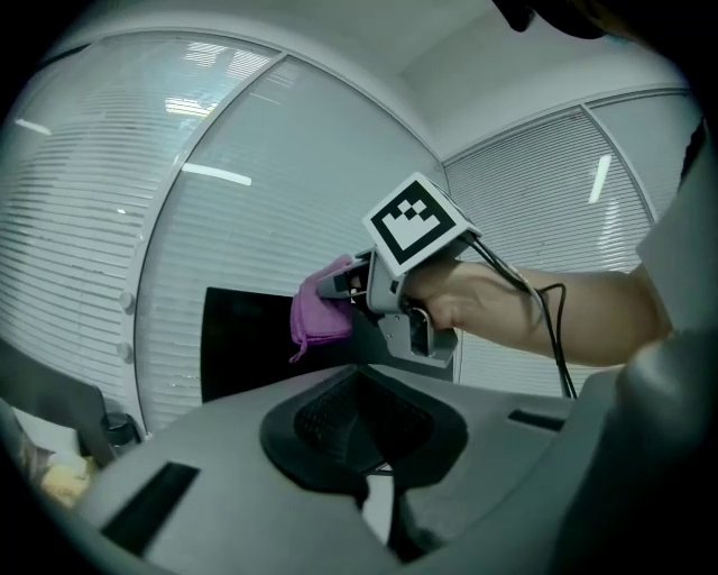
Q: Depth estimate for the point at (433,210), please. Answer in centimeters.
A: 10.9 cm
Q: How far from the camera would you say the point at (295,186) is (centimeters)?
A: 40.6 cm
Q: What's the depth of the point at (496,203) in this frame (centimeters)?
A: 80.6 cm
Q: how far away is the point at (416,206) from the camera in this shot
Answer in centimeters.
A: 11.6 cm
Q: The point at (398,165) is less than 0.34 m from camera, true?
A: No
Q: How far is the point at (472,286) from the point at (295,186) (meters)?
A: 0.473 m
